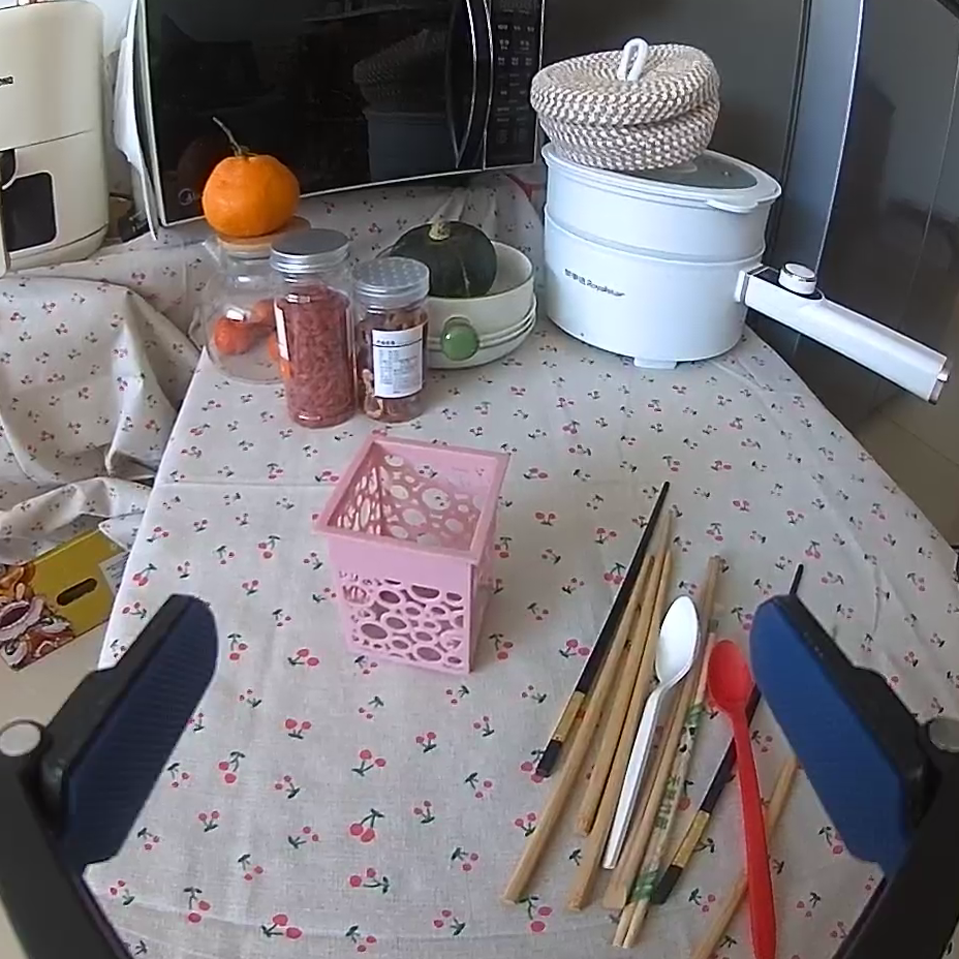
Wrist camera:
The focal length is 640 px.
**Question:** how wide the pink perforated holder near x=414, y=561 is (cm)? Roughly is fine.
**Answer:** 7

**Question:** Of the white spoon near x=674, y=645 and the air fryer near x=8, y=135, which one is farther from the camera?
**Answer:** air fryer

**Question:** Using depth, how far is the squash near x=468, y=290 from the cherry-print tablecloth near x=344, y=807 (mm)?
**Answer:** 418

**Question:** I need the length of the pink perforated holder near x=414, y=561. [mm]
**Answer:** 119

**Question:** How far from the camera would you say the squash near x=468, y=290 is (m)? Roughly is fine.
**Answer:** 0.55

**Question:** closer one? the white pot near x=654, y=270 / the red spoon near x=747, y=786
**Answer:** red spoon

